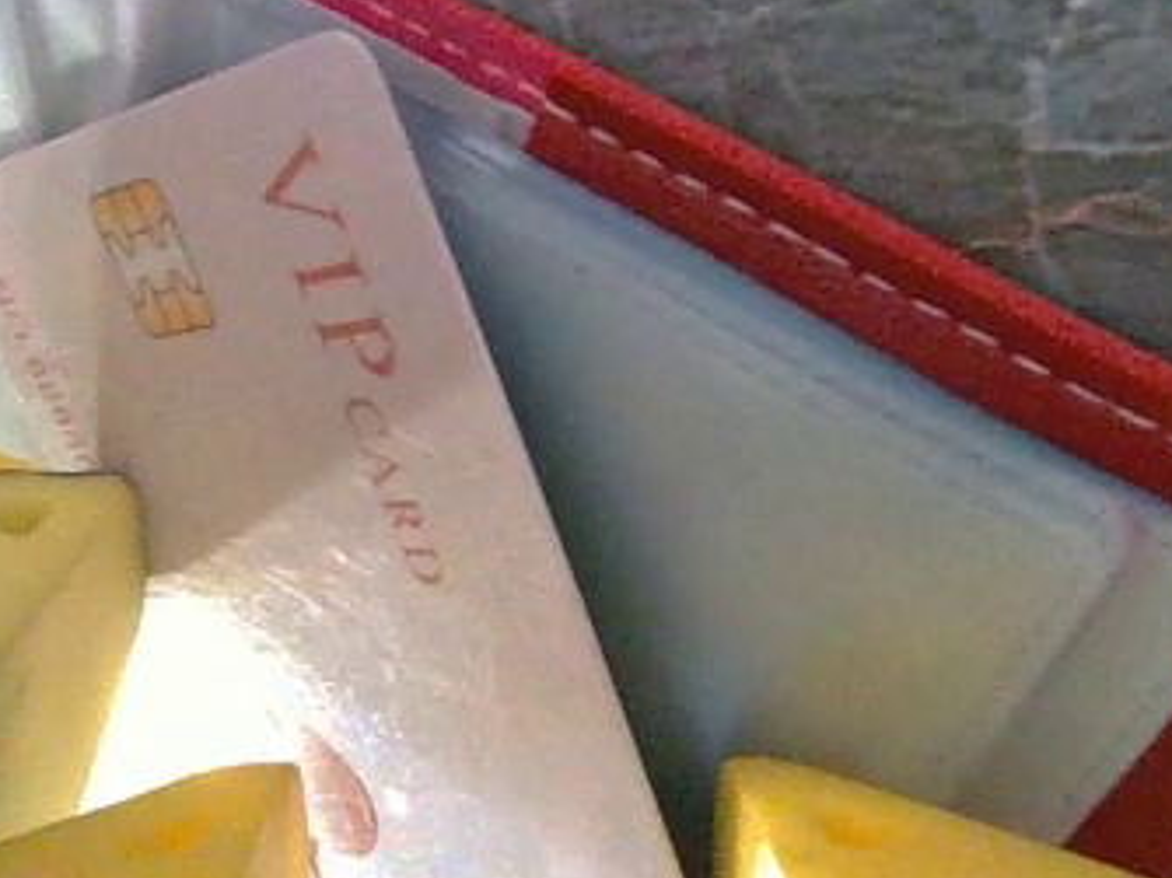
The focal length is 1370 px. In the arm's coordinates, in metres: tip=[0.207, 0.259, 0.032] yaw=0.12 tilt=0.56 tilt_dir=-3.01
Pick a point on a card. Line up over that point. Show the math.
Card: pixel (215, 281)
Going straight down, the gripper lands at: (555, 764)
Offset right in the image ≈ -0.029 m
Offset up in the image ≈ 0.031 m
Image right, in the arm's axes = (cos(yaw), sin(yaw)) = (cos(0.12), sin(0.12)) = (0.993, 0.120)
Image up, in the arm's axes = (-sin(yaw), cos(yaw)) = (-0.120, 0.993)
Move = offset right · image right + offset up · image up = -0.029 · (0.993, 0.120) + 0.031 · (-0.120, 0.993) = (-0.033, 0.027) m
New position = tip + move = (0.207, 0.259) + (-0.033, 0.027) = (0.174, 0.286) m
Distance to move = √((-0.033)² + 0.027²) = 0.043 m
Already lined up (within 0.02 m)? 0.043 ≥ 0.02, so no
